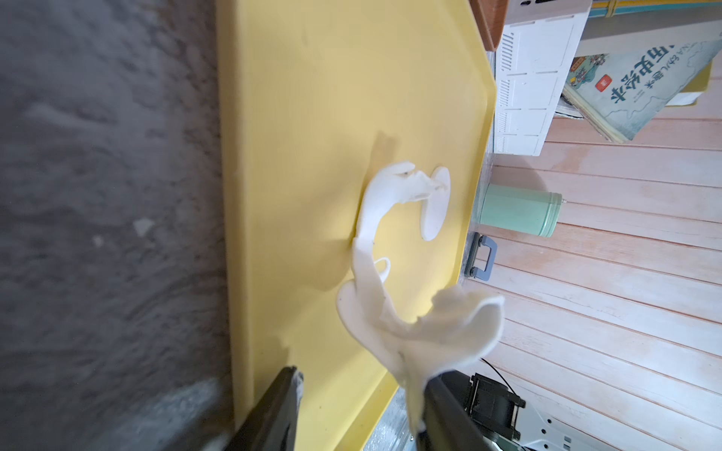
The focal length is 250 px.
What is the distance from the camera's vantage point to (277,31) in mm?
67

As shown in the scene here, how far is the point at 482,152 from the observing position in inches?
13.83

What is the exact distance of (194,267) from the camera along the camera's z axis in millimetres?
65

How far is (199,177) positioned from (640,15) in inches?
18.07

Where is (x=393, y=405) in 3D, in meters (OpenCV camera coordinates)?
(0.041, 0.175, 0.270)

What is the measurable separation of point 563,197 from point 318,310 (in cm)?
78.5

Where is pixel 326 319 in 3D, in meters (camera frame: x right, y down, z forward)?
(-0.014, 0.040, 0.122)

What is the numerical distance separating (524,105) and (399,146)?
0.41 meters

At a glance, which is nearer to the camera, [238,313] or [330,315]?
[238,313]

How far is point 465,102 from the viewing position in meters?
0.25

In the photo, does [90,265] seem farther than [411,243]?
No

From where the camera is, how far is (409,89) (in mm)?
137

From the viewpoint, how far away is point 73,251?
0.05 meters

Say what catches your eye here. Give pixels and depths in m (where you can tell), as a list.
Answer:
- yellow plastic tray (312, 98): 0.082 m
- dough disc (435, 203): 0.221 m
- ragged white dough scrap (390, 312)

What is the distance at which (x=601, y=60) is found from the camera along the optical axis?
363 mm

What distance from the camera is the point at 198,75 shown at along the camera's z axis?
0.06 meters

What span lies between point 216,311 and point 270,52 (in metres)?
0.07

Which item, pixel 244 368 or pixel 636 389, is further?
pixel 636 389
